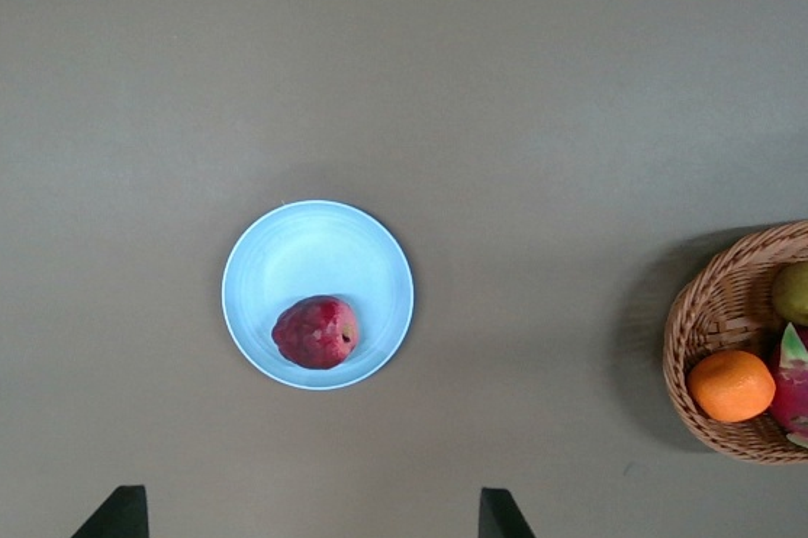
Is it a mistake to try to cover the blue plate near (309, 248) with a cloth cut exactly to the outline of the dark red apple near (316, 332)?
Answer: yes
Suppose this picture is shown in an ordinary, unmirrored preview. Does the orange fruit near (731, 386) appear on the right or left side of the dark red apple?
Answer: right
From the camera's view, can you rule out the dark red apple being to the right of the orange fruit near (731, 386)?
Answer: yes
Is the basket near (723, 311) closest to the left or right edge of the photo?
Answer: right
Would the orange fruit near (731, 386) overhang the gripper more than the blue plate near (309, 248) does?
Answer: no
